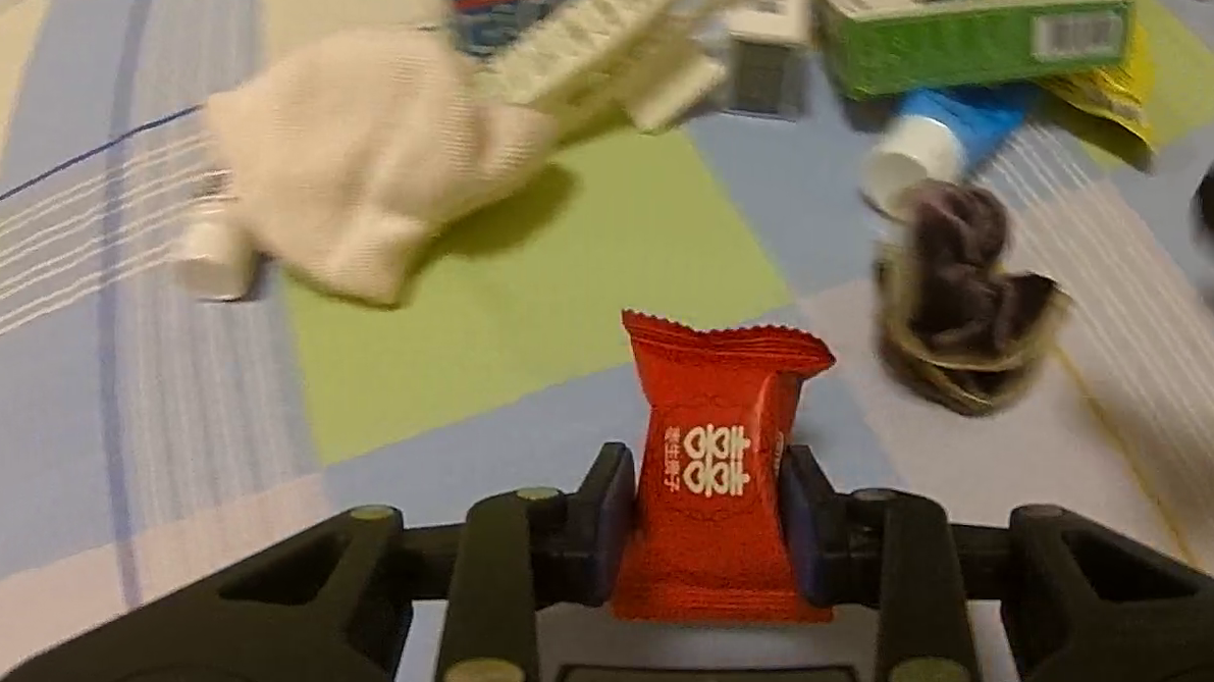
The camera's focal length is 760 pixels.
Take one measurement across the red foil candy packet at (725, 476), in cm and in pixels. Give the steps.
True span ≈ 5.8 cm
Edges: (721, 620), (731, 330)
Apparent span = √((731 - 721)² + (620 - 330)²) = 290 px
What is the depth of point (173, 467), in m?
0.181
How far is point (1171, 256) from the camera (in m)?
0.255
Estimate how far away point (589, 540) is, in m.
0.101
